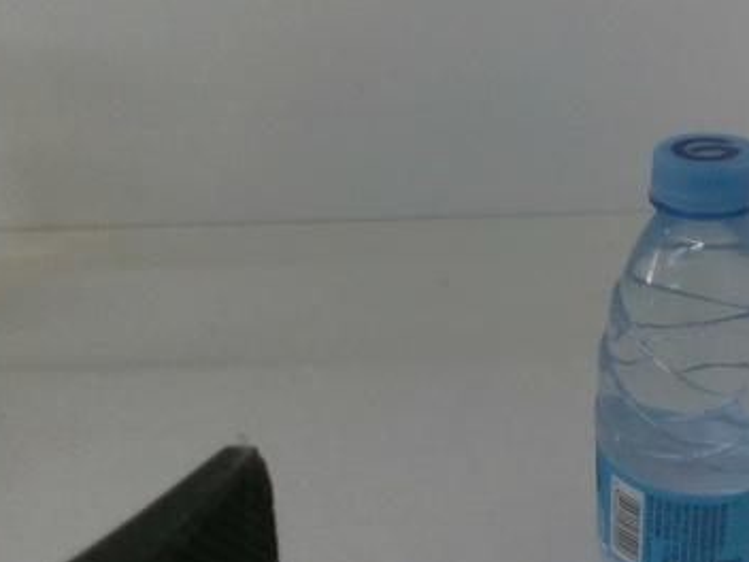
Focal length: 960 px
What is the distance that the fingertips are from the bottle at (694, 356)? 163 mm away.
